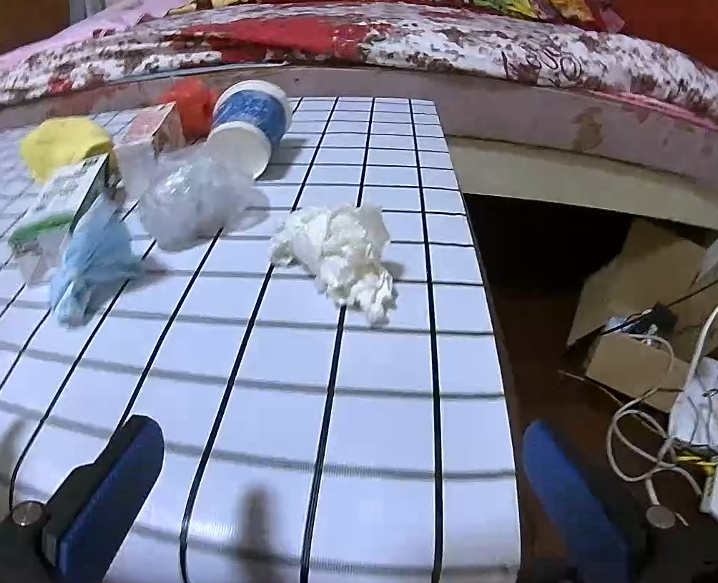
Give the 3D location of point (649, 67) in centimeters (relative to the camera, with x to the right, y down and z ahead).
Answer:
(49.3, -37.5, 54.8)

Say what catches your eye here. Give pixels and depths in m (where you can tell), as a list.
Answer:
- green-and-white carton (62, 210): 0.245 m
- pink carton (155, 131): 0.319 m
- blue face mask (91, 267): 0.218 m
- cardboard box (634, 332)
- bed (409, 46): 0.548 m
- crushed clear bottle (194, 199)

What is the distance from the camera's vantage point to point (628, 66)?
0.55 m

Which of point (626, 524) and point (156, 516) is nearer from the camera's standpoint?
point (626, 524)

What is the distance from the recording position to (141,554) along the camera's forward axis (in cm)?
13.1

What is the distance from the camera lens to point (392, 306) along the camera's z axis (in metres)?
0.23

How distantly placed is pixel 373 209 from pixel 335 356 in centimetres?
7.9

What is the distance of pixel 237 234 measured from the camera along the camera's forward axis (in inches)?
11.15

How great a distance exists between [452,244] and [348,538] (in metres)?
0.19

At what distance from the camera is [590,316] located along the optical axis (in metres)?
0.77

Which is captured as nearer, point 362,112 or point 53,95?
point 362,112

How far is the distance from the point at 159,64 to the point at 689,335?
41.53 inches

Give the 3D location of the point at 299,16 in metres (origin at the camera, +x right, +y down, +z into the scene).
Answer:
(-0.106, -0.511, 0.696)

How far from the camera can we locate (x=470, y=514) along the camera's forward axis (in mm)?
143

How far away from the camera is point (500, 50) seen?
21.48 inches

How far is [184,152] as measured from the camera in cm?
28.3

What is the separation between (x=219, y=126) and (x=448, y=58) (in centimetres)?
38.2

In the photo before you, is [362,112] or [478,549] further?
[362,112]
